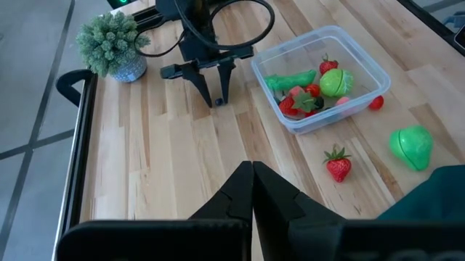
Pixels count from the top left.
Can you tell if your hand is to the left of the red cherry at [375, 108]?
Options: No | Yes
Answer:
Yes
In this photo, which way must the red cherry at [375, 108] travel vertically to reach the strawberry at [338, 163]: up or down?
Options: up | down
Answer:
down
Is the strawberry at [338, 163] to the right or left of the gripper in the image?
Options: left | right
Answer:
right
